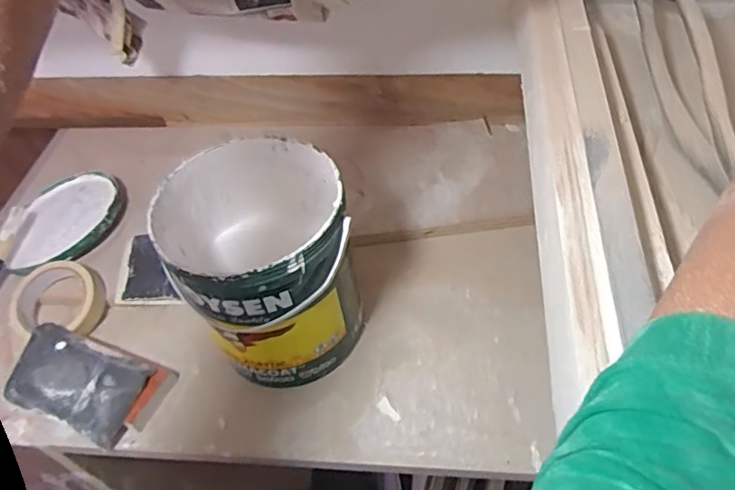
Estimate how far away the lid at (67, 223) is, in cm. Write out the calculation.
Endpoints: (7, 265), (126, 205)
True size ≈ 17.7 cm
Size in pixels = √((126 − 7)² + (265 − 205)²) = 133 px
Focal length ≈ 570 px
Depth = focal length × true size / size in pixels = 570 × 17.7 / 133 = 75.9 cm
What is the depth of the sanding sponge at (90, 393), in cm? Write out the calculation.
Endpoints: (22, 350), (153, 414)
True size ≈ 15.3 cm
Size in pixels = √((153 − 22)² + (414 − 350)²) = 146 px
Depth = focal length × true size / size in pixels = 570 × 15.3 / 146 = 59.7 cm
